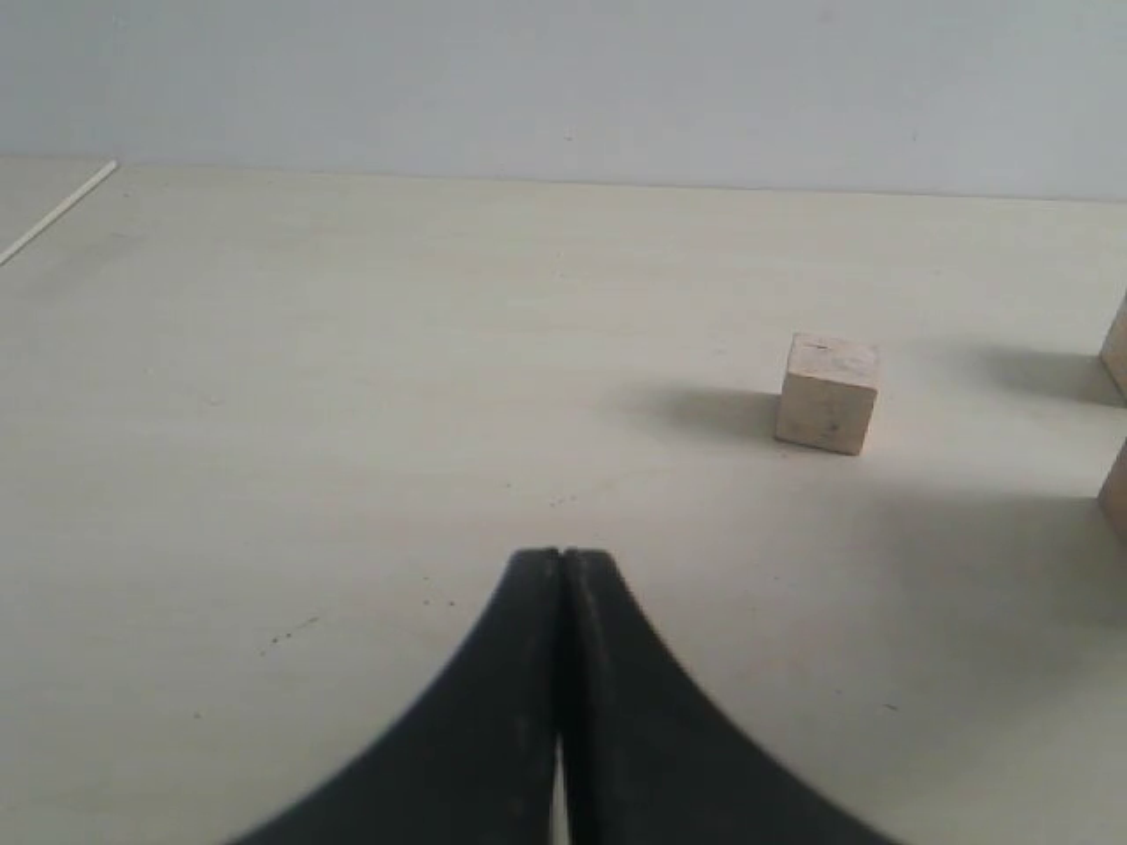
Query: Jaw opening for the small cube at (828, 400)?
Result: The small cube at (828, 400): about 4.0 cm.
